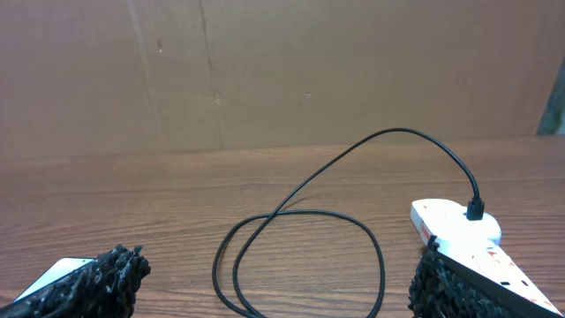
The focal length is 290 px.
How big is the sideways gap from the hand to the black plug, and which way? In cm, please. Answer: Best guess: 19.2cm to the right.
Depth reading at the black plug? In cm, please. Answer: I'd estimate 28.1cm.
